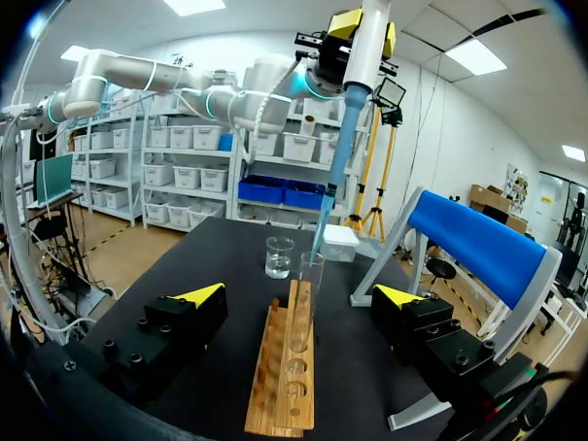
Prompt: How far does the camera sit from the tube at (308, 280)?
(A) 16.7 centimetres
(B) 36.0 centimetres
(C) 7.7 centimetres
(D) 3.6 centimetres
Response: (A)

Prompt: What's the depth to pixel (452, 129)?
(A) 204.1 centimetres
(B) 132.2 centimetres
Response: (A)

Prompt: How far apart are pixel (363, 89) and the pipette at (356, 75) in real space, point to point?
(A) 13.1 centimetres
(B) 6.0 centimetres
(C) 2.7 centimetres
(D) 1.2 centimetres
Response: (D)

Prompt: Tell me the distance from the viewpoint to the pipette at (356, 75).
(A) 11.6 centimetres
(B) 7.0 centimetres
Response: (A)

